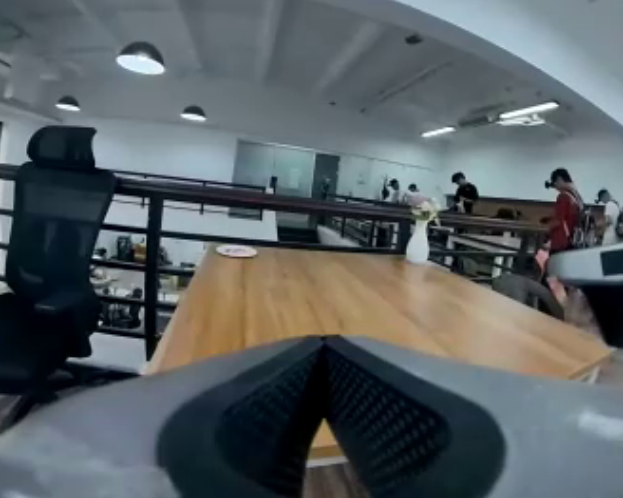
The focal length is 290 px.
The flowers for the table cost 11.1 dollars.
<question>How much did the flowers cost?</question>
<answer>The flowers cost 11.1 dollars.</answer>
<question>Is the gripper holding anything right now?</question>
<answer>No, the gripper doesn't appear to be holding anything.</answer>
<question>Is the plate near (x=234, y=253) nearer the camera than pixel (x=291, y=198), or is it the reverse?</question>
<answer>plate near (x=234, y=253)</answer>
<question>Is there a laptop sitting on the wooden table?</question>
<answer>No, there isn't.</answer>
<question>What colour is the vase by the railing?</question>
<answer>White</answer>
<question>distance from camera to pixel (x=489, y=38)? Give it in feet. Leave out the unit.</question>
<answer>4.4</answer>
